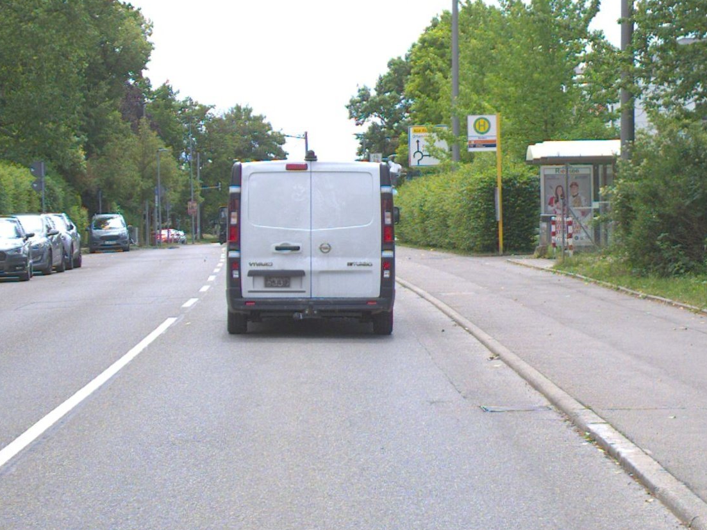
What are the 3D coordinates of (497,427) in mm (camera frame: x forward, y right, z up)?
(14775, 964, -1082)

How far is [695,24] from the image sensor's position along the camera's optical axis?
133 ft

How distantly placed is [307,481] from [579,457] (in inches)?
77.5

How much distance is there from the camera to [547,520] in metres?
10.5

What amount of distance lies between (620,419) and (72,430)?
364 cm

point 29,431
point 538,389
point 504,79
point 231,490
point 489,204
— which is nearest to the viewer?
point 231,490

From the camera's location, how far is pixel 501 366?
20.2 meters

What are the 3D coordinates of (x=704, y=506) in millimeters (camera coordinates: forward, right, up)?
(10586, 1687, -1154)

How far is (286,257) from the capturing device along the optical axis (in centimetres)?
2315

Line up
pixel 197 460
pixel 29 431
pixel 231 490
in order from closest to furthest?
pixel 231 490 → pixel 197 460 → pixel 29 431

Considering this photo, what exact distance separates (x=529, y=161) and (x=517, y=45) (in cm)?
1261

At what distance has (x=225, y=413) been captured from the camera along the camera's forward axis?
610 inches

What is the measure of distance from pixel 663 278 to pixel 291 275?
46.2 ft

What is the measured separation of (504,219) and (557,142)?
520 centimetres

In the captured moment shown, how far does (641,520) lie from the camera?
1049 cm

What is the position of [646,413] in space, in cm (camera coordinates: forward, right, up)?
(1511, 201, -101)

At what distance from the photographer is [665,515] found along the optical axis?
1074 centimetres

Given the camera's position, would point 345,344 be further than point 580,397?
Yes

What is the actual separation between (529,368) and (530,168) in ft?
121

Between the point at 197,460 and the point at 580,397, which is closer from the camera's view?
the point at 197,460

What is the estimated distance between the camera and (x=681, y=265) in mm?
36474

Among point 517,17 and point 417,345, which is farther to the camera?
point 517,17

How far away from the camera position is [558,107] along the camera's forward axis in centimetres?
6073
